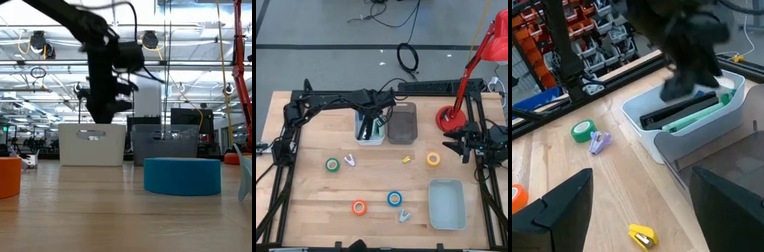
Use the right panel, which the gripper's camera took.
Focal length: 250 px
<question>How would the gripper need to translate, in its own coordinates, for its tips to touch the stapler seen at <643, 237> (centimeters)? Count left and up and forward as positive.</question>
<answer>[-2.3, -17.5, 14.9]</answer>
